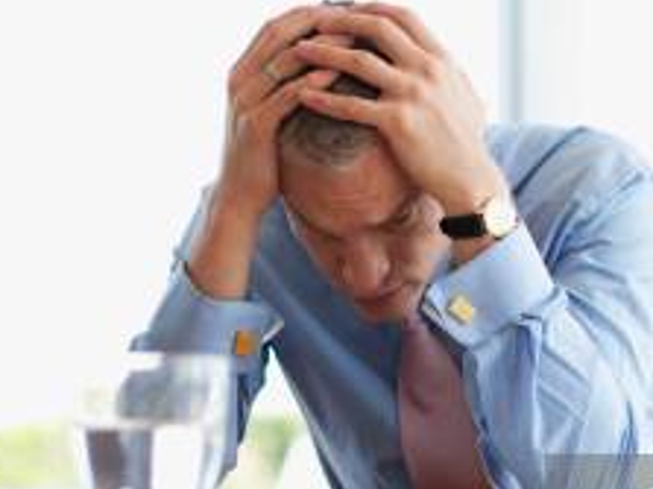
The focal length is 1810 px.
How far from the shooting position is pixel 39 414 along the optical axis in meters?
5.36

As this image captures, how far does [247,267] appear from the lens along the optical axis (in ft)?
5.89

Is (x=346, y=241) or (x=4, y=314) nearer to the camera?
(x=346, y=241)

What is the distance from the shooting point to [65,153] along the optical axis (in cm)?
540

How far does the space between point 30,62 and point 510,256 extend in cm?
395

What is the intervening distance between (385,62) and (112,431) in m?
0.66

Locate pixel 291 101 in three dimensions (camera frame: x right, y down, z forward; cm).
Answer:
(-3, -13, 167)

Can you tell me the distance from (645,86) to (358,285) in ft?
12.5

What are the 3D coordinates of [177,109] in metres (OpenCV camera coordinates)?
(-0.45, -0.40, 5.47)

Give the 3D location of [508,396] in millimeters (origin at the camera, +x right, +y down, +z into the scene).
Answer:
(164, 137, 1623)

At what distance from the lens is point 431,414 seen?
1794 mm

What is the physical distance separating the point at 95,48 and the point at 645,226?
12.4 ft

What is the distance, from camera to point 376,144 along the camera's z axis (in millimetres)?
1674

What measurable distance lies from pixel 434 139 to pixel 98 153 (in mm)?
3843

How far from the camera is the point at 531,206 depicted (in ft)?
6.45

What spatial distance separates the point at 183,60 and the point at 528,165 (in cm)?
357

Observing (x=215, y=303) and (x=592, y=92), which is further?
(x=592, y=92)

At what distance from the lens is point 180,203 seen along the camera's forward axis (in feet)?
17.9

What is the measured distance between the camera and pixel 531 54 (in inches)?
233

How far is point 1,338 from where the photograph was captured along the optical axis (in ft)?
17.7
